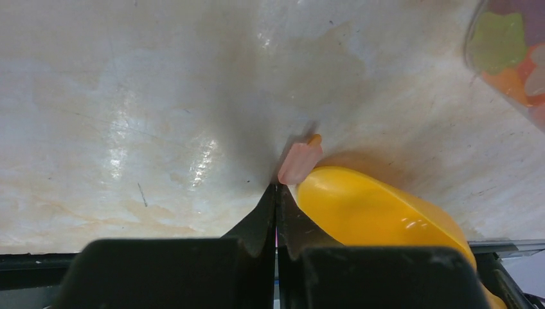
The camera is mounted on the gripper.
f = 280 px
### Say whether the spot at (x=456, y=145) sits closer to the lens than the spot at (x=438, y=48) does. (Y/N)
N

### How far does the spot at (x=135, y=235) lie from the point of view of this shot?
153 mm

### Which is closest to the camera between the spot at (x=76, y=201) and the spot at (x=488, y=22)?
the spot at (x=488, y=22)

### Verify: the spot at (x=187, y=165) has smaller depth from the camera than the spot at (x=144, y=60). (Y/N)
N

